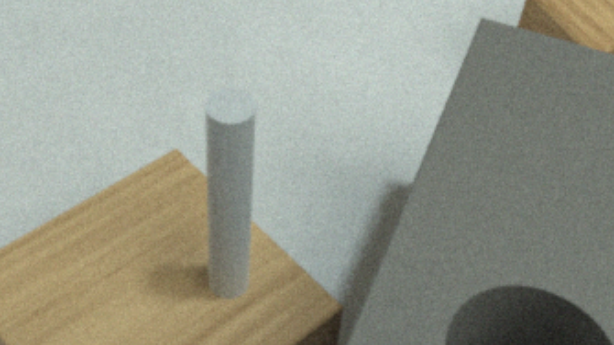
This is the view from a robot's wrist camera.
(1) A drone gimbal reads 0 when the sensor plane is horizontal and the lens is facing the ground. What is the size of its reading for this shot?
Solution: 42 degrees
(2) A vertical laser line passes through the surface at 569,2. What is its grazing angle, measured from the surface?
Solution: 90 degrees
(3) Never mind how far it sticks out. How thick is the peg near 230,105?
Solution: 0.9 cm
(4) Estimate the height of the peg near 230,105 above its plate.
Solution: 5.8 cm
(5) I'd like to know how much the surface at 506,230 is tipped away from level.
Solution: 0 degrees
